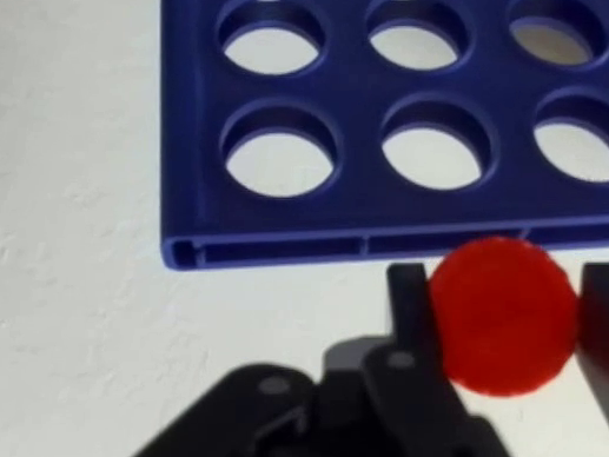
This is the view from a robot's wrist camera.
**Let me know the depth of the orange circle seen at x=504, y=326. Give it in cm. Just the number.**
15.9

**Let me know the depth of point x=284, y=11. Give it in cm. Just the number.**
20.8

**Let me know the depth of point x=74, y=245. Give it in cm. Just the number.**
28.9

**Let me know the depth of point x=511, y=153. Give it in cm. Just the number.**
18.8

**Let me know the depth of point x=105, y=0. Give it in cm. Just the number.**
33.4

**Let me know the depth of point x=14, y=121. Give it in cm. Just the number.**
29.3

